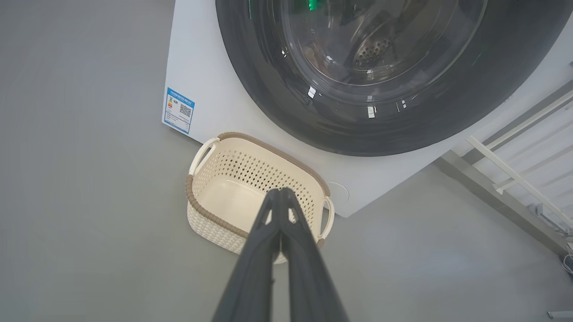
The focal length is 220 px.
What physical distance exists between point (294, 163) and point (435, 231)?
2.204ft

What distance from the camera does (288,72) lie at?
1.178 ft

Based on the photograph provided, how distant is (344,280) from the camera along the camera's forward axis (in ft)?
1.592

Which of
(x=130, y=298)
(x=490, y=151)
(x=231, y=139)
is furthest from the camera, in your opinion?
(x=490, y=151)

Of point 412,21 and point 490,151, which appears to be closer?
point 412,21

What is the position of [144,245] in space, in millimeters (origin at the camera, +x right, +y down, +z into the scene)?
(-241, 151, 361)

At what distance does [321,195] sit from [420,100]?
26.3 centimetres

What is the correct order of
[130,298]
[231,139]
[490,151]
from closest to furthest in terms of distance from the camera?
[130,298] → [231,139] → [490,151]

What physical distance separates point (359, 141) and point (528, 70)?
0.805 ft

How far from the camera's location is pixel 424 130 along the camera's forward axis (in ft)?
1.192

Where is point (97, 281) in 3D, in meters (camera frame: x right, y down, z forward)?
(-0.277, 0.184, 0.303)

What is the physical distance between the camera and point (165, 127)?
1.723 feet

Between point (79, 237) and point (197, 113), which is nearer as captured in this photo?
point (79, 237)

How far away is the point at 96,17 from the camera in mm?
587

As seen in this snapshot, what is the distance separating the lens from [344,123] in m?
0.388

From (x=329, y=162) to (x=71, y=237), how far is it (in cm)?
48.0

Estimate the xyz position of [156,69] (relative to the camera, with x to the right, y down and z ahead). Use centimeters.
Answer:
(-37.3, -24.8, 61.3)

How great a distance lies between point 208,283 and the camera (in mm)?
367

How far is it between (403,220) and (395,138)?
0.496 meters

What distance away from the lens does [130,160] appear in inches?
17.24

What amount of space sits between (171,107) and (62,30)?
40.5 centimetres

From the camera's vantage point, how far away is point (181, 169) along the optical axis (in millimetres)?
481
